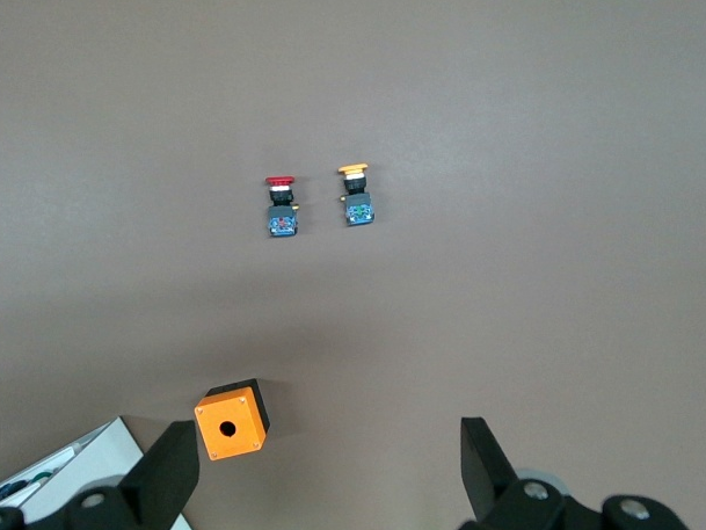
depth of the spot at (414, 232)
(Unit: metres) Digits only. 0.614
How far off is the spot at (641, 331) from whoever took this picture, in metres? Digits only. 0.626
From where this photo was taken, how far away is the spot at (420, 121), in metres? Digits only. 0.593
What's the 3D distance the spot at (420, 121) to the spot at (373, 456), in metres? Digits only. 0.482
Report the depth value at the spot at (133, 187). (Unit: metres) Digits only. 0.613
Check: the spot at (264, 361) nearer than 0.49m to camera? No
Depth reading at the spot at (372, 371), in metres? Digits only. 0.643
